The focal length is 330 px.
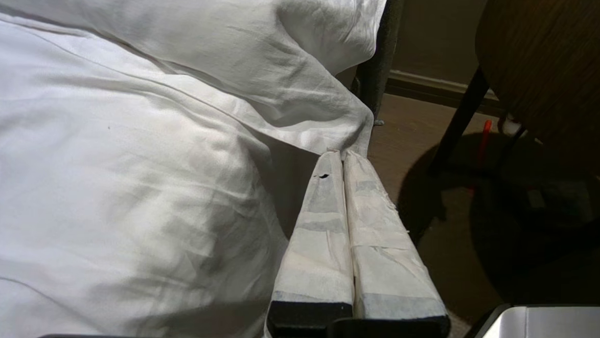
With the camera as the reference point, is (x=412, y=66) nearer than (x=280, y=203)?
No

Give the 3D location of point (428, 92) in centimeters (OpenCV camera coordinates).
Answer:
(35.0, -20.8, 89.9)

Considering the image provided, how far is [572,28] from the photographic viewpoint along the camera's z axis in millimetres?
261

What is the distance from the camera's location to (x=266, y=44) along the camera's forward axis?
21.2cm

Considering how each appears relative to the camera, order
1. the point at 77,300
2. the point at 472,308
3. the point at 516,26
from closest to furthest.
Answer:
the point at 77,300 → the point at 516,26 → the point at 472,308

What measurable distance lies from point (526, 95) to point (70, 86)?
39.2cm

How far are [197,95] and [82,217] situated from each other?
0.099 meters

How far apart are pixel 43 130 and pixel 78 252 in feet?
0.273

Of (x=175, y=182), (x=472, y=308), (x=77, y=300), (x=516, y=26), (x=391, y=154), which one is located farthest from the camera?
(x=391, y=154)

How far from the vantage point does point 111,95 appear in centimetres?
21.7

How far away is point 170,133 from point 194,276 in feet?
0.290

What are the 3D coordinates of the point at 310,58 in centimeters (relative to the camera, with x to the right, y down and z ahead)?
(0.8, -7.7, 23.2)

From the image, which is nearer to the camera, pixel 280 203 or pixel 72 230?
pixel 72 230

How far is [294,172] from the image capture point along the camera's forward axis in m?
0.293

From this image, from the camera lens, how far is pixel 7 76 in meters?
0.223

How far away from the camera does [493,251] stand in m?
0.708

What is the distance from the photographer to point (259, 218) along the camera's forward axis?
0.836 ft

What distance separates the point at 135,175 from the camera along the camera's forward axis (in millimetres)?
194

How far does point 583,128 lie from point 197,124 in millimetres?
332

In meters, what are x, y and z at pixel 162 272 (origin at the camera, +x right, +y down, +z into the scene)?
(-0.074, 0.056, 0.180)

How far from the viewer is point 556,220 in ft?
2.329

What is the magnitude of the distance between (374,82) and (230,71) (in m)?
0.421

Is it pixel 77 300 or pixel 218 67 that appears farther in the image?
pixel 218 67
